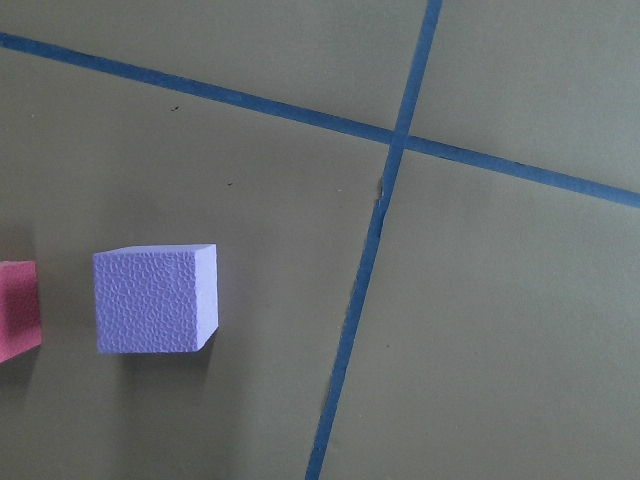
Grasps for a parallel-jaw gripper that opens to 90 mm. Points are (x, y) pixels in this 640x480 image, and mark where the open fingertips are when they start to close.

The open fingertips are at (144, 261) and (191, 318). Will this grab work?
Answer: No

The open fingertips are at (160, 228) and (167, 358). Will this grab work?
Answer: Yes

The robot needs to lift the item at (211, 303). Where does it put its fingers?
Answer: [[115, 243], [212, 343]]

